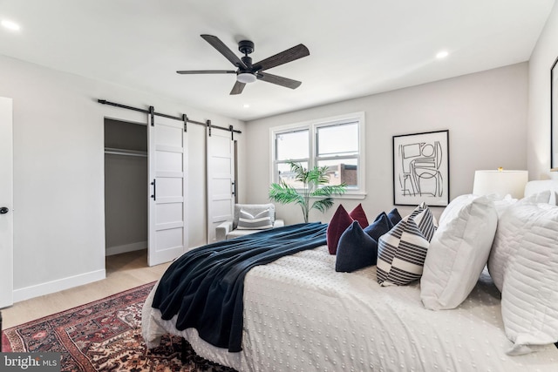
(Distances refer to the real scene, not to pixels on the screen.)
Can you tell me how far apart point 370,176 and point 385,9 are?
7.66ft

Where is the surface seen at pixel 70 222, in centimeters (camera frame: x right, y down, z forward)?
(-243, 43, 322)

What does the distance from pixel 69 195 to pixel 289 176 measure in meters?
3.20

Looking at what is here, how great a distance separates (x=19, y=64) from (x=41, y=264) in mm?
2119

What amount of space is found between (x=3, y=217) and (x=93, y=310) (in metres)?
1.27

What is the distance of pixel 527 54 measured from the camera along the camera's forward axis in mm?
2807

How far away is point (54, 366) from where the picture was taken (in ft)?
4.60

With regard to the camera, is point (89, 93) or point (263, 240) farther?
point (89, 93)

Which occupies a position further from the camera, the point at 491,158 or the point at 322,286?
the point at 491,158

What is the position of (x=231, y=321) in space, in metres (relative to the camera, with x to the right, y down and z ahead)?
(-0.25, 0.72, 1.47)

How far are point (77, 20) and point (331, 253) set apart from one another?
2.67m

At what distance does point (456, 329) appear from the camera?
3.34ft

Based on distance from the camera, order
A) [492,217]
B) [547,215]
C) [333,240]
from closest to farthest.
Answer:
[547,215] < [492,217] < [333,240]

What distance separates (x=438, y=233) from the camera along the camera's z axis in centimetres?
126

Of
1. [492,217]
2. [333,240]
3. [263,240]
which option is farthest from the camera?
[263,240]

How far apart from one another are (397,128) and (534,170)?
1.53 m

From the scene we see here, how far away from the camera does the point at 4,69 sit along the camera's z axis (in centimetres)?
279

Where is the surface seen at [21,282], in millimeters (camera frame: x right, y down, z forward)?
(-2670, 1003, 2867)

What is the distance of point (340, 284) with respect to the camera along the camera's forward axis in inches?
53.9

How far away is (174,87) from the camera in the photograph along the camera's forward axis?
367 cm

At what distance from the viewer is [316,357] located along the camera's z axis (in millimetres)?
1223

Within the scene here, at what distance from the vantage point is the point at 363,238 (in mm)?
1605

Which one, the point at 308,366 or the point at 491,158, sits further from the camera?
the point at 491,158
